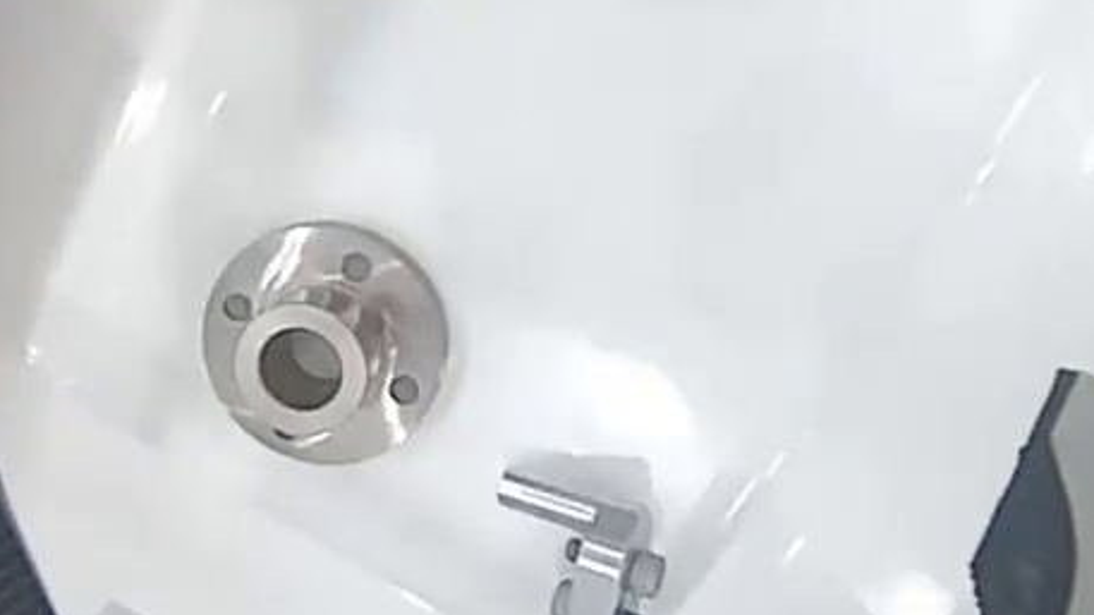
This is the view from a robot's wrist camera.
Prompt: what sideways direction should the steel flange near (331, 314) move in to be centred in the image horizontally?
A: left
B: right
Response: B

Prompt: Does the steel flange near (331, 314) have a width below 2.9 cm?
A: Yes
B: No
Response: B

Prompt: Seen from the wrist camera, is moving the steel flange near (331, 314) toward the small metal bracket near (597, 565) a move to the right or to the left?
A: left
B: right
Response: B

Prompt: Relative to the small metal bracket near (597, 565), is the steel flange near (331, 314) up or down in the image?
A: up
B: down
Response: A

